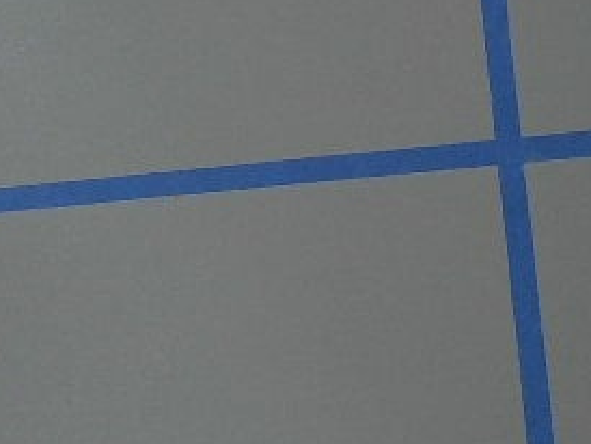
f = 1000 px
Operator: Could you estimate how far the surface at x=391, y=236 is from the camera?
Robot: 39.3 centimeters.
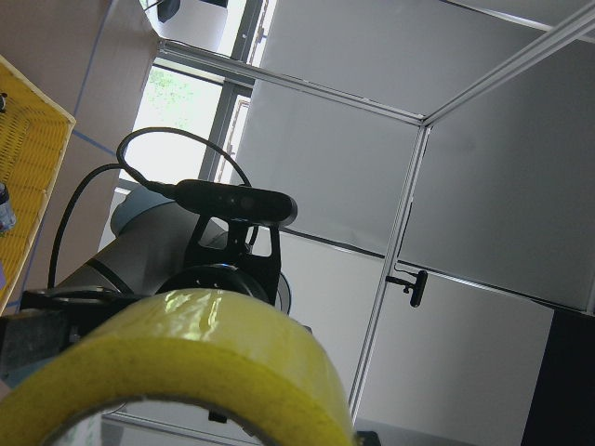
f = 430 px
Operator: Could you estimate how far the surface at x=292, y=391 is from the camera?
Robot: 11.3 centimeters.
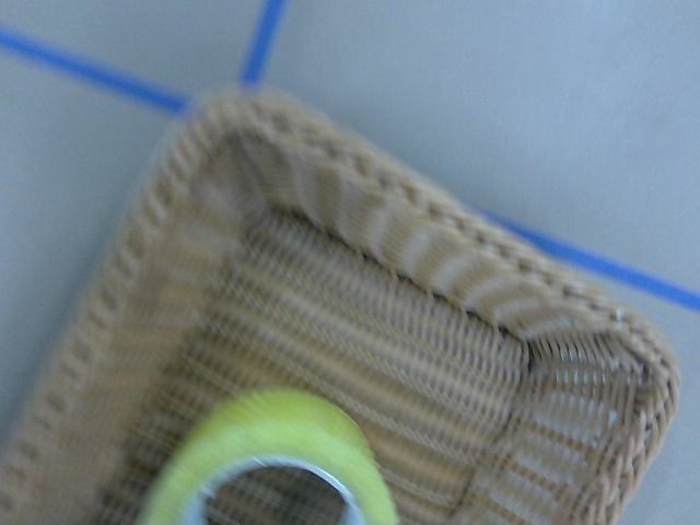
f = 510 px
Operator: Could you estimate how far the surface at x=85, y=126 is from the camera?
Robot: 26.2 centimeters.
